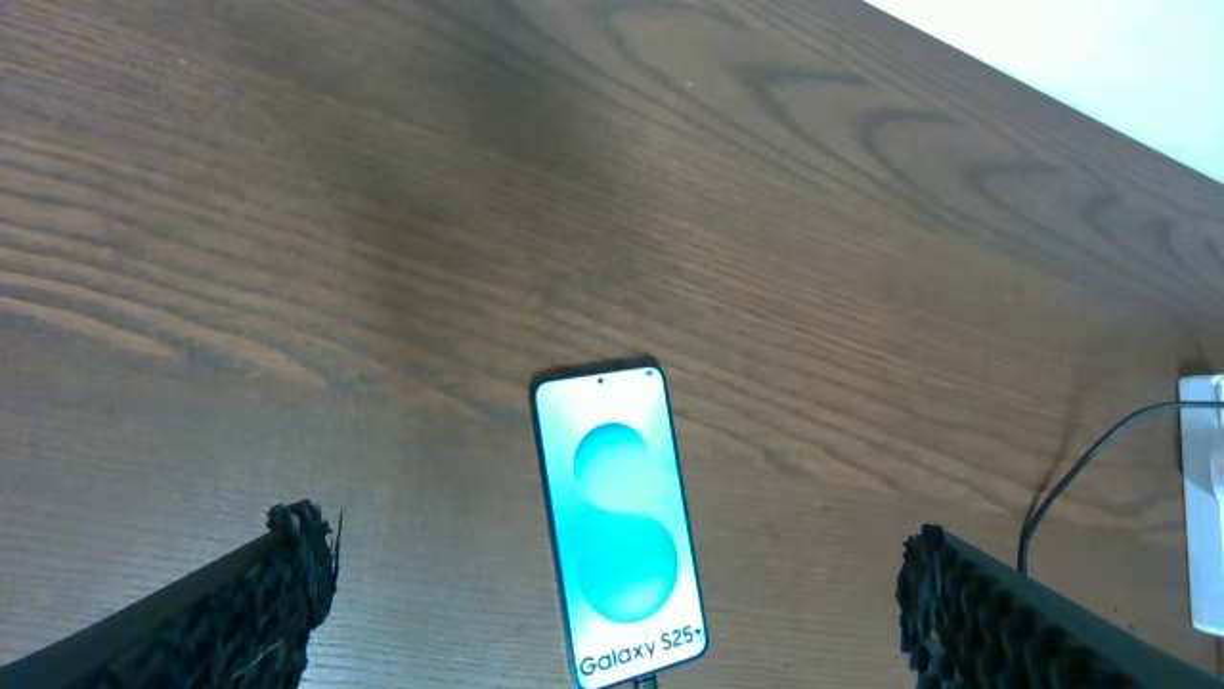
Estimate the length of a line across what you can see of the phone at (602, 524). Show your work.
Physical size ≈ 7.3 cm
Edges: (550, 533), (684, 511)
Size in pixels = √((684 − 550)² + (533 − 511)²) = 136 px
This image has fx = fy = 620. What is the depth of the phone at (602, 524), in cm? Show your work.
Distance from the camera = focal length × physical size / size in pixels = 620 × 7.3 / 136 = 33.3 cm
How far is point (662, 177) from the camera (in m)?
0.371
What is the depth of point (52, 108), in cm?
26.6
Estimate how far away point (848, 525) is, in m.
0.382
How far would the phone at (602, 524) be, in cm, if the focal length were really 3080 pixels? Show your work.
Distance from the camera = focal length × physical size / size in pixels = 3080 × 7.3 / 136 = 165.3 cm
